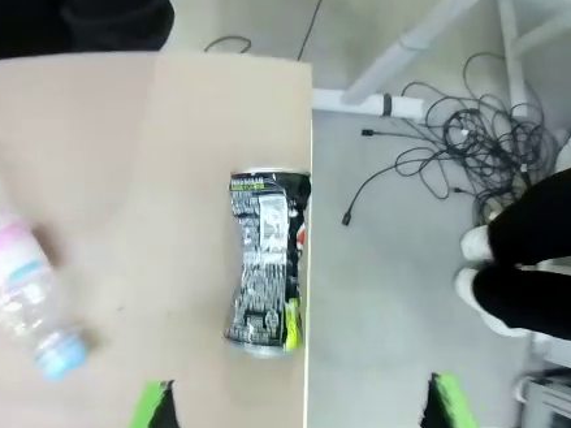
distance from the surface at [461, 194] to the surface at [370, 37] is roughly 1.7 feet
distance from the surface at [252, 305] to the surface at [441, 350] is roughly 3.7 feet
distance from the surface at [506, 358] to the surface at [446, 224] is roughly 1.5 feet
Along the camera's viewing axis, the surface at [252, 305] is 0.9 feet out.
